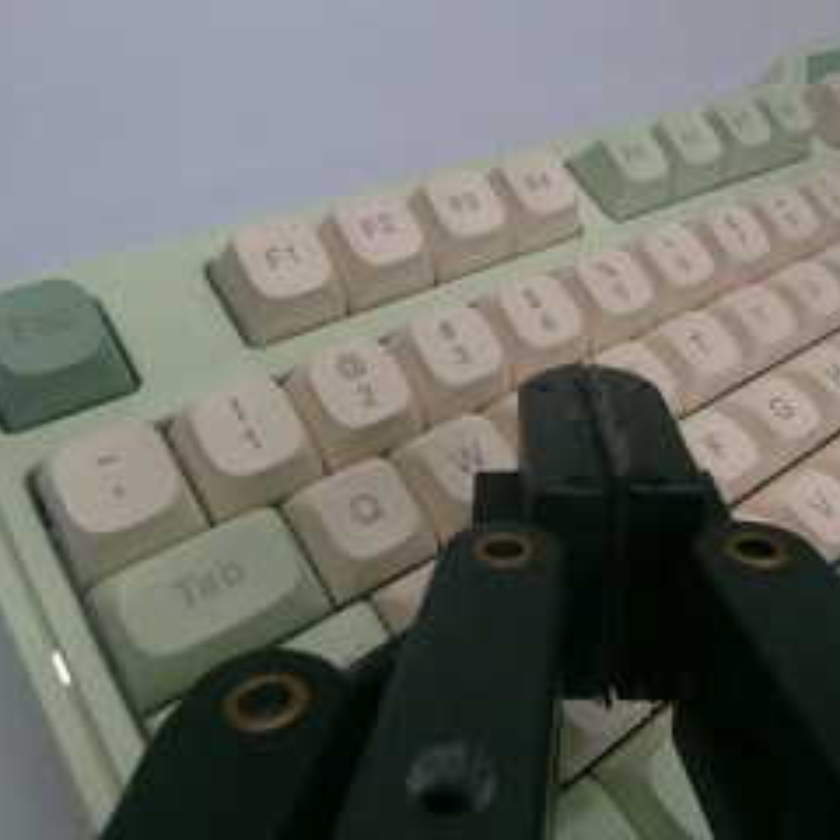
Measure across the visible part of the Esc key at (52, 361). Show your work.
Physical span: about 2.0 cm
Endpoints: (24, 283), (71, 415)
Apparent span = sqrt((71 - 24)^2 + (415 - 283)^2) = 140 px
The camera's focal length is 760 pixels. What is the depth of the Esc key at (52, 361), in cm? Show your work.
Depth = focal length * physical span / apparent span = 760 * 2.0 / 140 = 10.9 cm
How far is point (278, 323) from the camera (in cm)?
12.7
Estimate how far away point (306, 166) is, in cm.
20.1
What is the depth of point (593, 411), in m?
0.089
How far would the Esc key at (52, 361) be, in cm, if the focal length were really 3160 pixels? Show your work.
Depth = focal length * physical span / apparent span = 3160 * 2.0 / 140 = 45.1 cm
